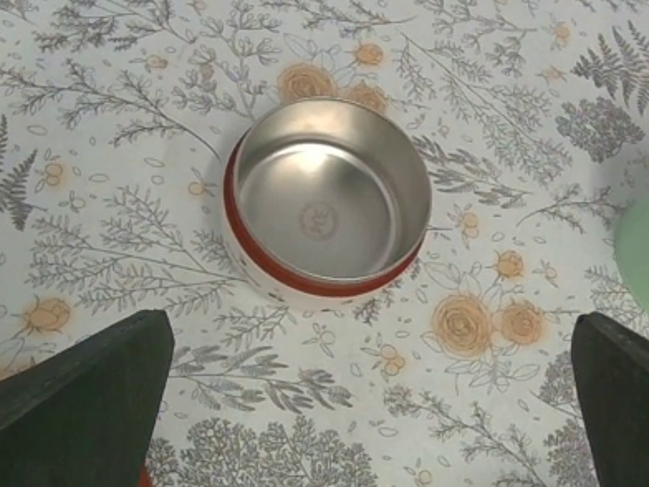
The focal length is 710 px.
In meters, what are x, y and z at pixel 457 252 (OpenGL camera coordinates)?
(0.085, -0.006, -0.448)

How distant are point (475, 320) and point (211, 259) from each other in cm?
16.3

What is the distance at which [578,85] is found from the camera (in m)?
0.525

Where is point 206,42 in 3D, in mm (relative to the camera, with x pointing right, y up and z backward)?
(-75, 130, -464)

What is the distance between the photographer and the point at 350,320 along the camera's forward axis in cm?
41.6

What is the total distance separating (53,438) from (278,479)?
0.963 ft

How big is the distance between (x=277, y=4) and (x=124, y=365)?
40.6cm

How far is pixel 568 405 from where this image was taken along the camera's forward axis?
0.427 m

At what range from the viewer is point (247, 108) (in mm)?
452

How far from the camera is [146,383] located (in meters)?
0.137

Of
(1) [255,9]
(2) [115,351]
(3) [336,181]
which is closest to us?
(2) [115,351]

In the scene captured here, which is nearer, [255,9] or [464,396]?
[464,396]

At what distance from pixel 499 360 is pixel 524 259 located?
0.235 ft

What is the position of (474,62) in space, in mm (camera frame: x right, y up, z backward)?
(109, 132, -509)

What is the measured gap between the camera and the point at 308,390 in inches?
15.60

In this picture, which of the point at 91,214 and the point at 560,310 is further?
the point at 560,310

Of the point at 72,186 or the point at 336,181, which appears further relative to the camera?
the point at 336,181

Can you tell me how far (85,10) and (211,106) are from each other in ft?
0.324

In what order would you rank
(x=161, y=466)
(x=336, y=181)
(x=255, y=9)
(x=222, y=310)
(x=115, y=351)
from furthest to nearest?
(x=255, y=9) → (x=336, y=181) → (x=222, y=310) → (x=161, y=466) → (x=115, y=351)

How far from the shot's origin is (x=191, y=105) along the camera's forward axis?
0.444m

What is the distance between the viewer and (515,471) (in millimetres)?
405

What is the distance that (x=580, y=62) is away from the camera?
53.3cm

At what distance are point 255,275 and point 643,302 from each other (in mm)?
262
